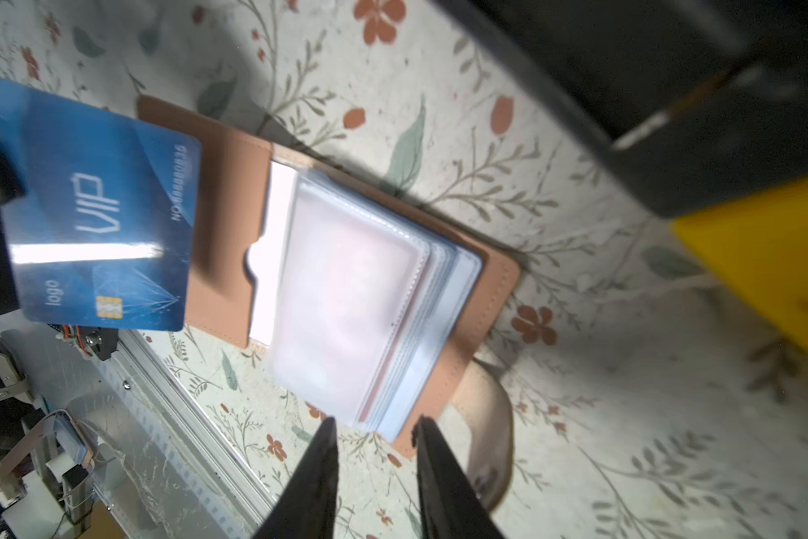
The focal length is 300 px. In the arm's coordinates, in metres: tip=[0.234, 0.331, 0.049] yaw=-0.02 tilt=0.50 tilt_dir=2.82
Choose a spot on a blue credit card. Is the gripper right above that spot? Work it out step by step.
Blue credit card: at (99, 223)
Going straight down, the gripper lands at: (411, 375)
Error right in the image ≈ -0.103 m
Error up in the image ≈ 0.056 m
Image right, in the arm's axes = (cos(yaw), sin(yaw)) = (cos(-0.02), sin(-0.02)) = (1.000, -0.020)
Image up, in the arm's axes = (-sin(yaw), cos(yaw)) = (0.020, 1.000)
Move = error right × image right + error up × image up = -0.103 × (1.000, -0.020) + 0.056 × (0.020, 1.000) = (-0.102, 0.058) m
Target = tip + move = (0.234, 0.331) + (-0.102, 0.058) = (0.132, 0.389) m
Length of the move = √((-0.102)² + 0.058²) = 0.117 m
Lined up (within 0.02 m)? 0.117 ≥ 0.02, so no
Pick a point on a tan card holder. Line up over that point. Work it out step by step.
Tan card holder: at (237, 156)
Going straight down, the gripper lands at: (411, 375)
Error right in the image ≈ -0.074 m
Error up in the image ≈ 0.077 m
Image right, in the arm's axes = (cos(yaw), sin(yaw)) = (cos(-0.02), sin(-0.02)) = (1.000, -0.020)
Image up, in the arm's axes = (-sin(yaw), cos(yaw)) = (0.020, 1.000)
Move = error right × image right + error up × image up = -0.074 × (1.000, -0.020) + 0.077 × (0.020, 1.000) = (-0.072, 0.078) m
Target = tip + move = (0.234, 0.331) + (-0.072, 0.078) = (0.162, 0.409) m
Length of the move = √((-0.072)² + 0.078²) = 0.106 m
Lined up before the move (within 0.02 m)? 0.106 ≥ 0.02, so no
